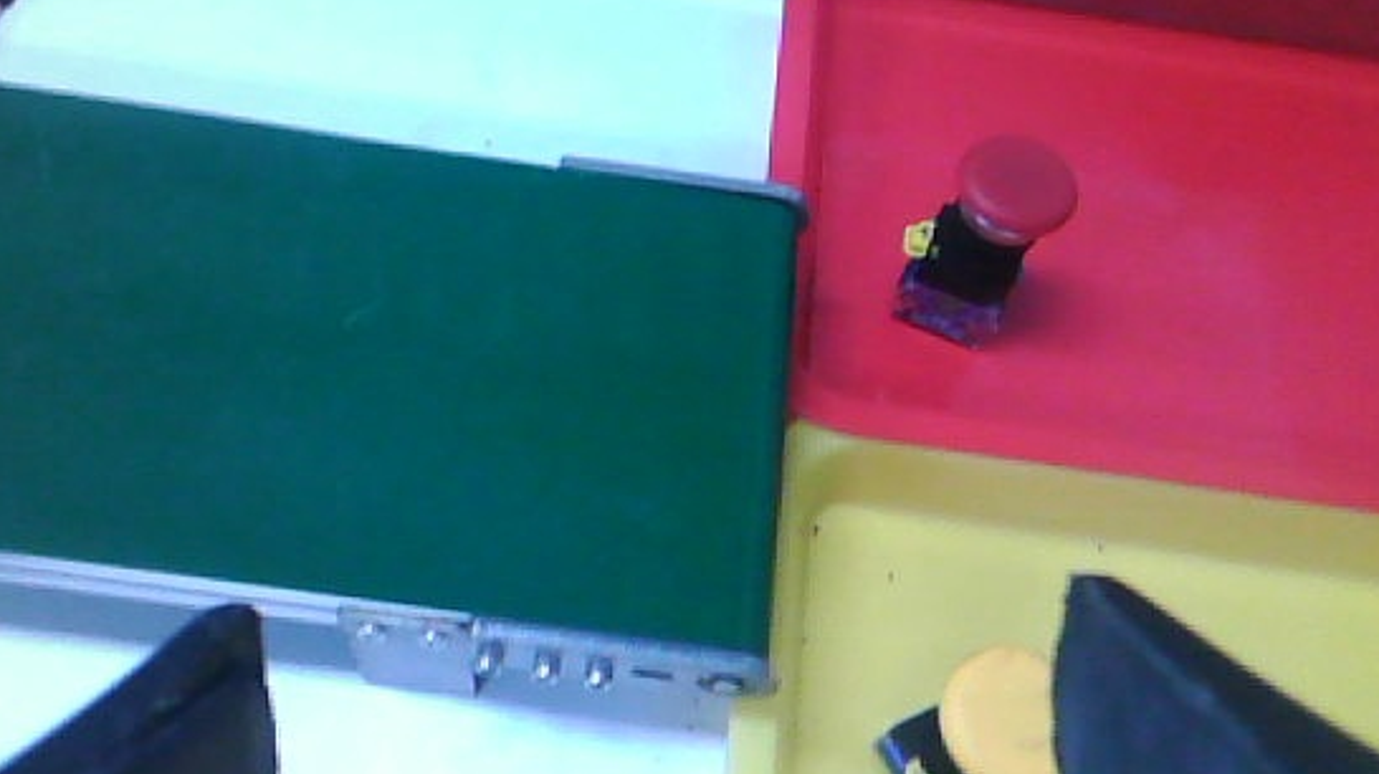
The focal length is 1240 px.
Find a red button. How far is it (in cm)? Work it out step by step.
Position in the image: (1018, 185)
Opposite edges: (972, 147), (1053, 228)
Apparent size = sqrt((1053 - 972)^2 + (228 - 147)^2) = 115 px
True size ≈ 3.6 cm
Depth = focal length * true size / apparent size = 1240 * 3.6 / 115 = 38.8 cm
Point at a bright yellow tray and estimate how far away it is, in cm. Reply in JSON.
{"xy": [922, 557], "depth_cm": 40.8}
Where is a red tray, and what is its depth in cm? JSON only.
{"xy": [1243, 317], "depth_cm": 46.3}
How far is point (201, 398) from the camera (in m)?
0.341
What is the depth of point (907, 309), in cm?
44.3
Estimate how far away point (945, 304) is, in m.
0.433
